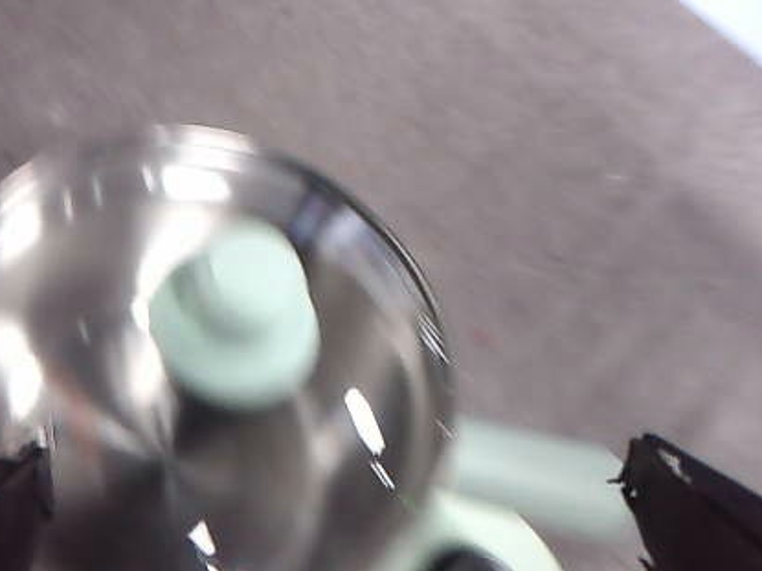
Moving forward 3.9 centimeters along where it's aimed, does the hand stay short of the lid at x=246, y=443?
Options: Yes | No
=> Yes
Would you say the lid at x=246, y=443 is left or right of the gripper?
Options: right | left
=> left
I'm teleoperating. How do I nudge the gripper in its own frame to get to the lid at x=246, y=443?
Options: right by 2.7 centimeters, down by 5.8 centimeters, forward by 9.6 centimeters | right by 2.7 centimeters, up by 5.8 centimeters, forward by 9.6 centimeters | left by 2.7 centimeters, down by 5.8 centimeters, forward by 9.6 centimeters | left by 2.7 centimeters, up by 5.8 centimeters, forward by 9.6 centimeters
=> left by 2.7 centimeters, down by 5.8 centimeters, forward by 9.6 centimeters
